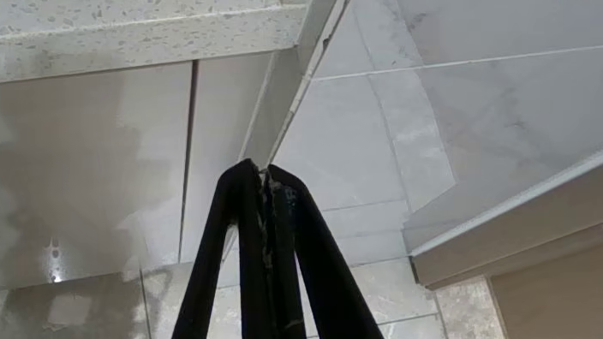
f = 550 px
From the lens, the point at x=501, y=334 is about 112.9cm away.
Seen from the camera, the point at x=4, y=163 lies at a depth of 43.5cm.
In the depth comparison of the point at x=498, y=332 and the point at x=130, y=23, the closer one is the point at x=130, y=23.
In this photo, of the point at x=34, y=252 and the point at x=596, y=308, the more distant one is the point at x=596, y=308.
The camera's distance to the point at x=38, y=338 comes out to 91.2cm.
